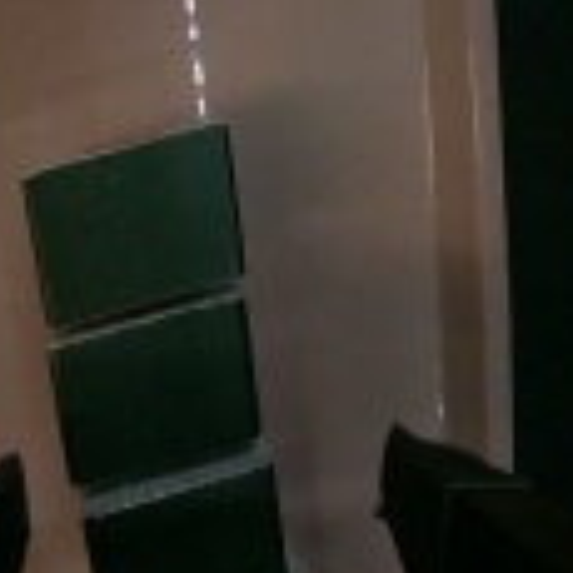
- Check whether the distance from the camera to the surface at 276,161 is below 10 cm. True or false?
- false
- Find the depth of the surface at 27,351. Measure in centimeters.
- That's 17.7 cm.
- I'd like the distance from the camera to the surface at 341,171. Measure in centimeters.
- The surface at 341,171 sits about 19.5 cm away.
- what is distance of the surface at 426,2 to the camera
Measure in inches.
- I'd say 7.7 in.
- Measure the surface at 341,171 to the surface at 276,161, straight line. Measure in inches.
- Approximately 0.6 in.
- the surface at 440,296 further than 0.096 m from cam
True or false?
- true
